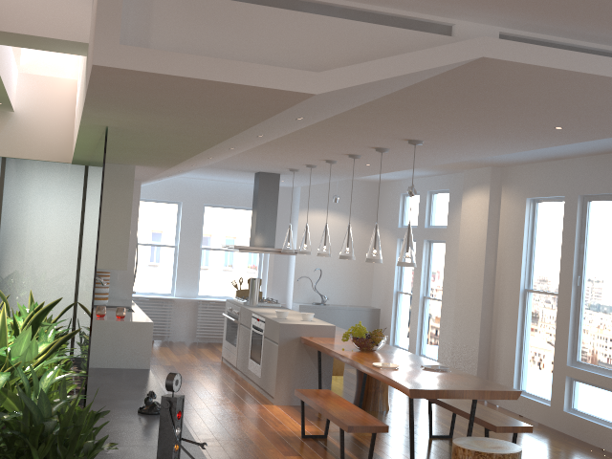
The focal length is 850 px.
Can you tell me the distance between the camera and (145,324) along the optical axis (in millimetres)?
8039

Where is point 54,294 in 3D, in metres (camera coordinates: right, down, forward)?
(-2.46, 0.63, 8.45)

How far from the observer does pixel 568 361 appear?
823 cm

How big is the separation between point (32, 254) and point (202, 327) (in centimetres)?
509

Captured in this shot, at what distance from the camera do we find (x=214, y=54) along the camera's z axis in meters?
3.46

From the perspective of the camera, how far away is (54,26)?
4.23m

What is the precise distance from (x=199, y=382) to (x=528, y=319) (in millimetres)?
3743

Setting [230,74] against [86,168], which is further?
[86,168]

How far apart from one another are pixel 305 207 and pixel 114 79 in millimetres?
9743

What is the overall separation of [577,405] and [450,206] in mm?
3576

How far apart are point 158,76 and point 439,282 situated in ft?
28.0

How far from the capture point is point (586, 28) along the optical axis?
372cm

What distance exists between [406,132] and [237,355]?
5.09 metres

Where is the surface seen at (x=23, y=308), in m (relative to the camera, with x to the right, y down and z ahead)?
(-2.41, 0.68, 7.37)

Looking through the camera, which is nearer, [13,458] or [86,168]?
[13,458]

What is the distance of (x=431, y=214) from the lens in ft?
38.4

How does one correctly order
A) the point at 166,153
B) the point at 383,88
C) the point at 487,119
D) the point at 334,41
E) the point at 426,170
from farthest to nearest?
1. the point at 426,170
2. the point at 166,153
3. the point at 487,119
4. the point at 383,88
5. the point at 334,41

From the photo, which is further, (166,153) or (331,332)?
(331,332)

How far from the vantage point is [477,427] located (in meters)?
8.15

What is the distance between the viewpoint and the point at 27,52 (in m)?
8.43

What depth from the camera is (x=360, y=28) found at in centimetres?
363

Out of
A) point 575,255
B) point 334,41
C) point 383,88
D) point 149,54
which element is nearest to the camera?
point 149,54

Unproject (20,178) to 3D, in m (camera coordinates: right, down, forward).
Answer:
(-2.77, -0.50, 8.36)
